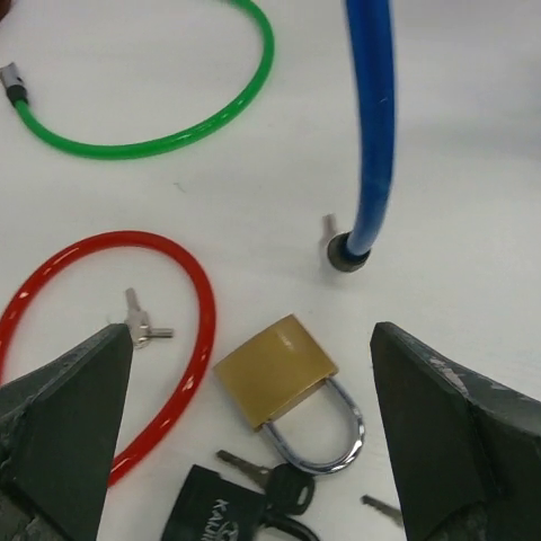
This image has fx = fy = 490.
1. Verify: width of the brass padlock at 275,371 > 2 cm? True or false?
True
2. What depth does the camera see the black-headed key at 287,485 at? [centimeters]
28.4 cm
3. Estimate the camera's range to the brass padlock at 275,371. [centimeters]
31.1 cm
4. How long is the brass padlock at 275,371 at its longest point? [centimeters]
9.6 cm
